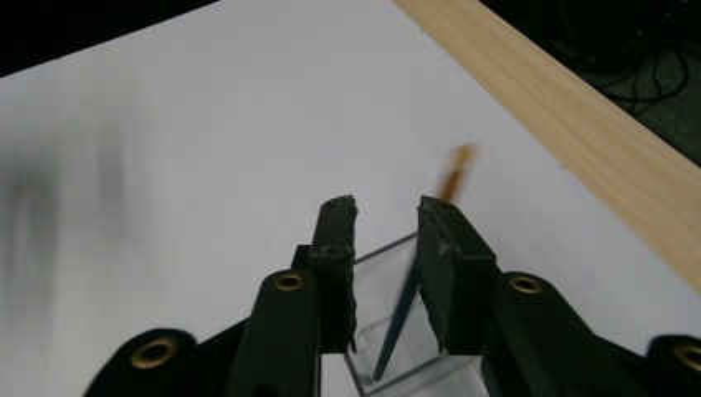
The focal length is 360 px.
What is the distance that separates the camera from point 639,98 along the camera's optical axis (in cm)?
128.6

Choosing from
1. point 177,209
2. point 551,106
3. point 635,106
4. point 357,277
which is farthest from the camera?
point 635,106

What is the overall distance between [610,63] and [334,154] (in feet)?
4.849

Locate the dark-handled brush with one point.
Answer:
[402, 306]

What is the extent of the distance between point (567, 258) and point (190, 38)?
0.438 meters

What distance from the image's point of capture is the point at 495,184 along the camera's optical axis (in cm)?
26.7

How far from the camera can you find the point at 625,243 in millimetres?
232

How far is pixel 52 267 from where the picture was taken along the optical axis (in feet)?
0.912

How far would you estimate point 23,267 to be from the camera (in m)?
0.281

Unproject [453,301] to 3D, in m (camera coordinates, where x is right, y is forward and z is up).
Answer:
(0.021, 0.074, -0.021)

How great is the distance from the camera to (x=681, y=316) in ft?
0.677

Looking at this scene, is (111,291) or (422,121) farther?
(422,121)

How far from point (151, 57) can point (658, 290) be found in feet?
1.655

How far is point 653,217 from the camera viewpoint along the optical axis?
0.264 m

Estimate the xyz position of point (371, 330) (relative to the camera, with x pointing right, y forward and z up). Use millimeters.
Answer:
(13, 220, -81)

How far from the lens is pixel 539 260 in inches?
9.15

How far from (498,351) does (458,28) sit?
0.410 meters

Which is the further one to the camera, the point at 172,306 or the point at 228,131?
the point at 228,131
